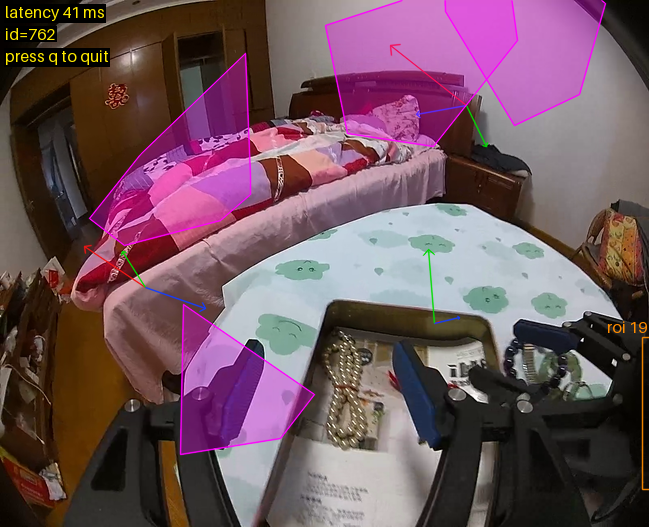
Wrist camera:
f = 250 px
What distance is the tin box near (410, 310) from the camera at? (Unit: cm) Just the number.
20.1
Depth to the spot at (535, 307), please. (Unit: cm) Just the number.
23.4
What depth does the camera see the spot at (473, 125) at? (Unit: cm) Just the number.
119.6
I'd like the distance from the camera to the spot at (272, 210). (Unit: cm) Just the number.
79.7
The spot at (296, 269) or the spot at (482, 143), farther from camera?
spot at (482, 143)
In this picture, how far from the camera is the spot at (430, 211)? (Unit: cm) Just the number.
40.0
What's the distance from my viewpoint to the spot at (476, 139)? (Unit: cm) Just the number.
137.6
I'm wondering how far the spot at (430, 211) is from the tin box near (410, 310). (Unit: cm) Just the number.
26.9
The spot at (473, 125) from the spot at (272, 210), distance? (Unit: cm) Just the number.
144.1
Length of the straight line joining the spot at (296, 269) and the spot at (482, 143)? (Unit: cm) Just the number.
185.0
